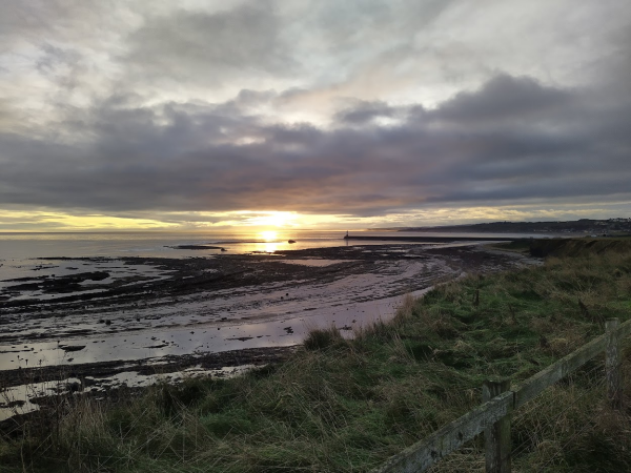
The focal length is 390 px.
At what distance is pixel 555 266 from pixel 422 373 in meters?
21.3

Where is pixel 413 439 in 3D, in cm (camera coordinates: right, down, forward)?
(130, 269, 516)

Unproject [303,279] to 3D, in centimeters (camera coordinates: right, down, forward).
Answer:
(-104, 365, 3347)

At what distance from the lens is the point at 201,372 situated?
36.7 feet

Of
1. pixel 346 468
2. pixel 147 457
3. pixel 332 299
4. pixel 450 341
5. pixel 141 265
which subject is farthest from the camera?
pixel 141 265

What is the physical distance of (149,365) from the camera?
12039mm

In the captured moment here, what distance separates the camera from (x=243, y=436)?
5.76 meters

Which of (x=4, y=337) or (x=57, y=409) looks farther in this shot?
(x=4, y=337)

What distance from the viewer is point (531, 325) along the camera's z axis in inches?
419

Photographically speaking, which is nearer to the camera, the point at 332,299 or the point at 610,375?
the point at 610,375

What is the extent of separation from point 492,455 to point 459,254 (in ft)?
194

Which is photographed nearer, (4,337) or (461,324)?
(461,324)

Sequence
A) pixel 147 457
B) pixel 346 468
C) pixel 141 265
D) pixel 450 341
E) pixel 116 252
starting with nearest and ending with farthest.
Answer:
pixel 346 468
pixel 147 457
pixel 450 341
pixel 141 265
pixel 116 252

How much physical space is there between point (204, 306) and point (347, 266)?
2424 centimetres

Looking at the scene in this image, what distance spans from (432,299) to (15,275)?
37.3 meters

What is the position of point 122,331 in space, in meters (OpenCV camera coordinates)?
(-8.15, 4.02, 16.50)

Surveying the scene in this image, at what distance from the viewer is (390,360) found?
8930mm

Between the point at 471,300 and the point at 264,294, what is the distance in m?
13.8

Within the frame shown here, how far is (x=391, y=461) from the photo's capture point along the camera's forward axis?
2.29 meters

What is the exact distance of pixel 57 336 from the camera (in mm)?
15797

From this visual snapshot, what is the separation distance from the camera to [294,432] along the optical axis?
5.70 meters

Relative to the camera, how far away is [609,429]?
4457 mm

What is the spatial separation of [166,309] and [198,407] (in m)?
15.0
